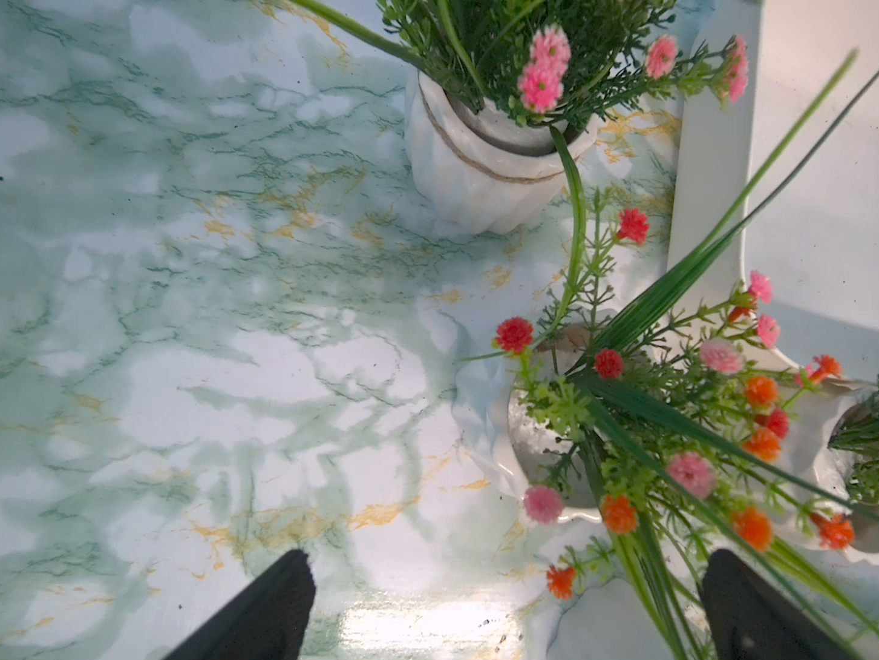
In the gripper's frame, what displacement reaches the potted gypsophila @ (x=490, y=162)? left 0.3 centimetres, up 7.4 centimetres, forward 12.2 centimetres
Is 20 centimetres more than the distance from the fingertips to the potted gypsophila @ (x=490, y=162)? yes
